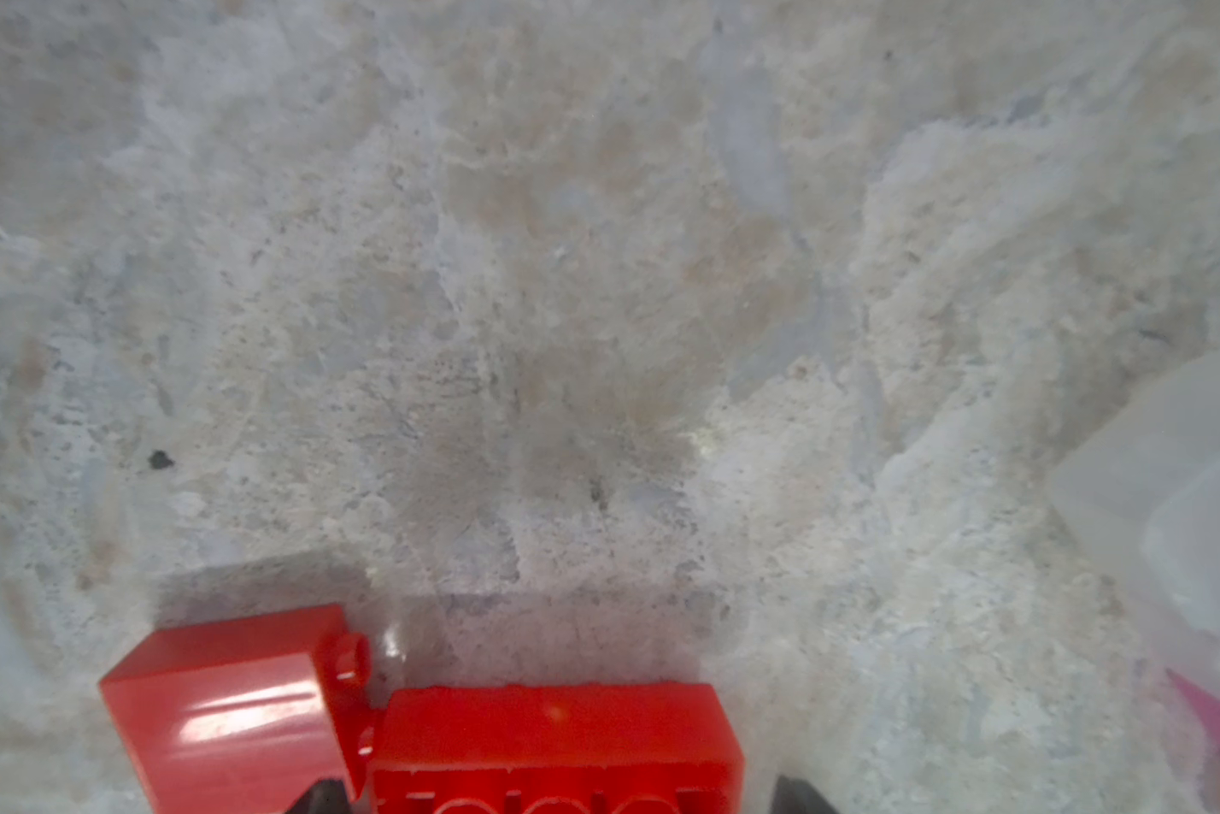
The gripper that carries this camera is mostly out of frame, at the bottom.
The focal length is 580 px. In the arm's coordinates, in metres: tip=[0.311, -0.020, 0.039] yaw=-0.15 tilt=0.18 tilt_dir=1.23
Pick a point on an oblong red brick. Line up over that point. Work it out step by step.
Oblong red brick: at (554, 797)
Where the gripper would land: (552, 792)
Offset right in the image ≈ 0.000 m
Offset up in the image ≈ 0.000 m
Image right, in the arm's axes = (cos(yaw), sin(yaw)) = (cos(-0.15), sin(-0.15)) = (0.989, -0.149)
Image up, in the arm's axes = (-sin(yaw), cos(yaw)) = (0.149, 0.989)
Move = offset right × image right + offset up × image up = 0.000 × (0.989, -0.149) + 0.000 × (0.149, 0.989) = (0.000, 0.000) m
Target = tip + move = (0.311, -0.020) + (0.000, 0.000) = (0.311, -0.020) m
Length of the move = √(0.000² + 0.000²) = 0.000 m
Lined up before the move (within 0.02 m)? 0.000 < 0.02, so yes
